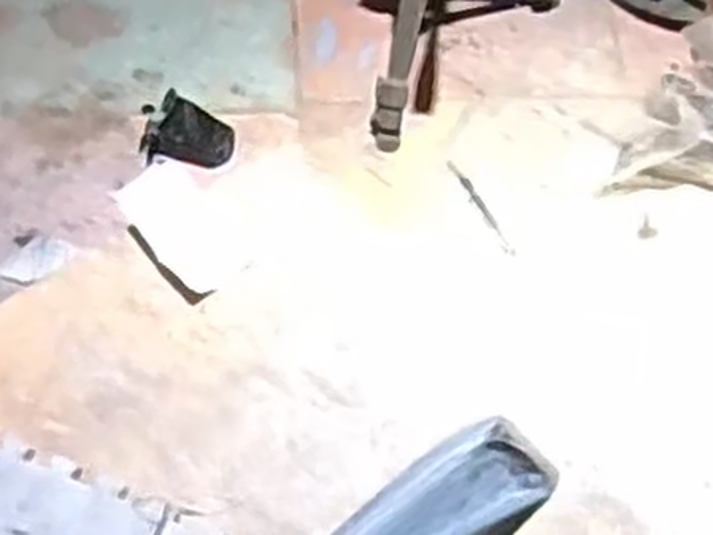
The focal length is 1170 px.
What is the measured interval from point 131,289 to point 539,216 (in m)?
0.651

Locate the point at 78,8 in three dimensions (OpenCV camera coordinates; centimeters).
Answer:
(-32.4, -30.2, 133.7)

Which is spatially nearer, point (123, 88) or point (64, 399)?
point (64, 399)

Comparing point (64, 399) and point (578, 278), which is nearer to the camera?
point (64, 399)

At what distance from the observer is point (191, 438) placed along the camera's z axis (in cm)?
70.3

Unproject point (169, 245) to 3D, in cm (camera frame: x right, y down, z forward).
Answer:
(-12.0, -1.5, 74.9)

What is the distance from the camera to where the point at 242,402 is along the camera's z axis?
70.1 cm

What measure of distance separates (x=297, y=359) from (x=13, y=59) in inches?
29.41

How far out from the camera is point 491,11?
1.420 m

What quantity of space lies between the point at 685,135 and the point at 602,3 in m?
0.288

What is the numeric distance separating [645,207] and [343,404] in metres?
0.698

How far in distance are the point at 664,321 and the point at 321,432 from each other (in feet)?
1.928

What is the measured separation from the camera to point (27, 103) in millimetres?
1306

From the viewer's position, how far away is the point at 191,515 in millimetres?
657

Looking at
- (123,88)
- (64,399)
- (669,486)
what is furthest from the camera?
(123,88)

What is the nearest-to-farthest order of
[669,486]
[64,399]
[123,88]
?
[64,399] → [669,486] → [123,88]

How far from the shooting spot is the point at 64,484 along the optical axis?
0.663m

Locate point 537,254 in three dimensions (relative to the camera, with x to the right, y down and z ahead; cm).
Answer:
(19.3, -1.5, 124.8)

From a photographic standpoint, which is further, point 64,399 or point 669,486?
point 669,486

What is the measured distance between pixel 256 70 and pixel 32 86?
10.12 inches

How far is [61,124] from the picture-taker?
1305 millimetres

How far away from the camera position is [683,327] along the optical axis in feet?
3.888

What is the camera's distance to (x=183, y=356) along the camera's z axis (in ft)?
2.388
